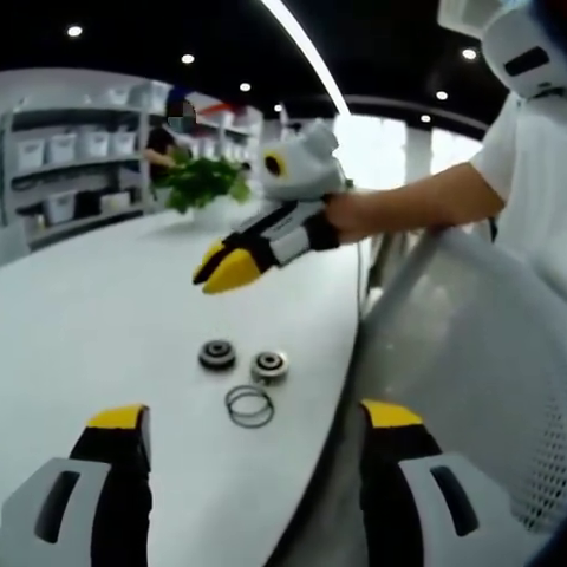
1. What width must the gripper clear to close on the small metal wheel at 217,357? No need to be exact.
42 millimeters
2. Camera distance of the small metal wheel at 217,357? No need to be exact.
275 millimeters
